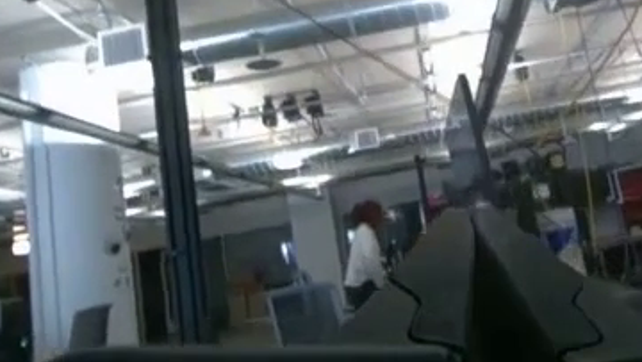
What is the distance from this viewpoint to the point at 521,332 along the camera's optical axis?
70 millimetres

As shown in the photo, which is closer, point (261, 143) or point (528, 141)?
point (528, 141)

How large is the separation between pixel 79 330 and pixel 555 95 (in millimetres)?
3803

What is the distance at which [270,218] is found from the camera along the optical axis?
4906 millimetres

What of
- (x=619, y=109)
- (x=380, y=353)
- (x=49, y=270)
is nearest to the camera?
(x=380, y=353)

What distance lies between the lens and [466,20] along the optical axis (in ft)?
13.38

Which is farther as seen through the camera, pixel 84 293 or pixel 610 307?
pixel 84 293

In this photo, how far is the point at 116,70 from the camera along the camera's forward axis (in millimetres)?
3887

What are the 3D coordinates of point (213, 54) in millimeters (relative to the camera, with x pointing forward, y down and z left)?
(3957, -845, 702)

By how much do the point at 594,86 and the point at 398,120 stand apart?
65.95 inches

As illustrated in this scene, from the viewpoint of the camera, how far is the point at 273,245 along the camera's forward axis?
483.5 centimetres

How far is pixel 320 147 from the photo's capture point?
4990mm

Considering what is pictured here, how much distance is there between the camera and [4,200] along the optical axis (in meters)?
5.38

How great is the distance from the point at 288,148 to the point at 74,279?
72.36 inches

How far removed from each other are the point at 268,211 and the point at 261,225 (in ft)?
0.42

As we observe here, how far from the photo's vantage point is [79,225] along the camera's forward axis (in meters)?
4.15

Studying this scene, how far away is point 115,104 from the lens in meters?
4.11

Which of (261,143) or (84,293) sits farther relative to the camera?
(261,143)

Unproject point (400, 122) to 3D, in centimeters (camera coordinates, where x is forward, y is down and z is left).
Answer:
(496.0, -50.7, -69.0)

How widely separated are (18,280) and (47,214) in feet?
4.59

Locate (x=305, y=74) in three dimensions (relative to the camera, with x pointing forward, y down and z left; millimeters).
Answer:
(4843, -888, 115)

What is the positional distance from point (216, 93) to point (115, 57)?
1.21 meters

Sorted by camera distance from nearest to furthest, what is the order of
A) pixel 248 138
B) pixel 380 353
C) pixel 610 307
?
pixel 380 353 → pixel 610 307 → pixel 248 138
